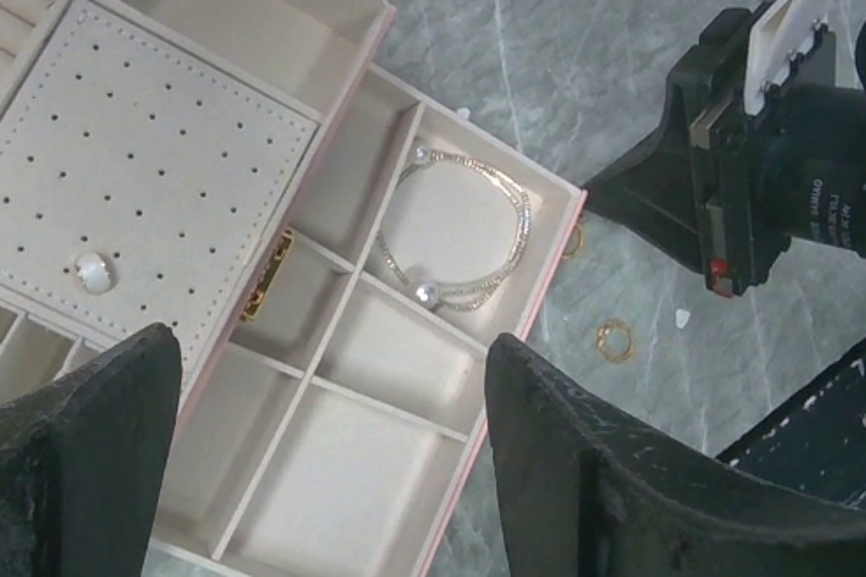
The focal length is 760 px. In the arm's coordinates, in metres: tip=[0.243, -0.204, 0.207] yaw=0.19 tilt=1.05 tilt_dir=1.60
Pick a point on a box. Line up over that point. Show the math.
Box: pixel (50, 87)
Spot straight below the gripper: (238, 350)
Gap right in the image ≈ -0.073 m
Gap up in the image ≈ 0.088 m
Image right, in the arm's axes = (cos(yaw), sin(yaw)) = (cos(0.19), sin(0.19)) = (0.982, 0.189)
Image up, in the arm's axes = (-sin(yaw), cos(yaw)) = (-0.189, 0.982)
Move = gap right × image right + gap up × image up = -0.073 × (0.982, 0.189) + 0.088 × (-0.189, 0.982) = (-0.088, 0.073) m
Goal = tip + move = (0.243, -0.204) + (-0.088, 0.073) = (0.155, -0.131) m
Distance to move = √((-0.088)² + 0.073²) = 0.114 m
Lined up before the move (within 0.02 m)? 0.114 ≥ 0.02, so no
